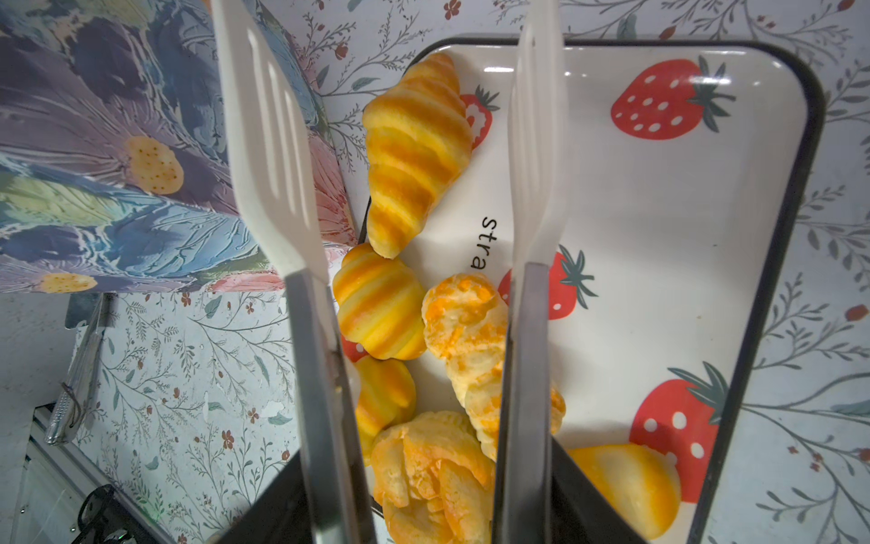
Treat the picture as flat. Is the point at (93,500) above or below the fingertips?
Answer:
In the picture, the point at (93,500) is below the fingertips.
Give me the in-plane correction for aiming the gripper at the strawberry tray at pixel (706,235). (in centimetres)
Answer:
The sideways and vertical offset from the gripper's axis to the strawberry tray at pixel (706,235) is 17.0 centimeters right and 1.9 centimeters up.
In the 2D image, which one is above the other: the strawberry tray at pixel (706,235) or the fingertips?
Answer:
In the 2D image, the strawberry tray at pixel (706,235) is above the fingertips.
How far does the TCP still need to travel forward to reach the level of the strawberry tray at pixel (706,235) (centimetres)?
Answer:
The along-axis distance from the fingertips to the strawberry tray at pixel (706,235) works out to 11.0 centimeters.
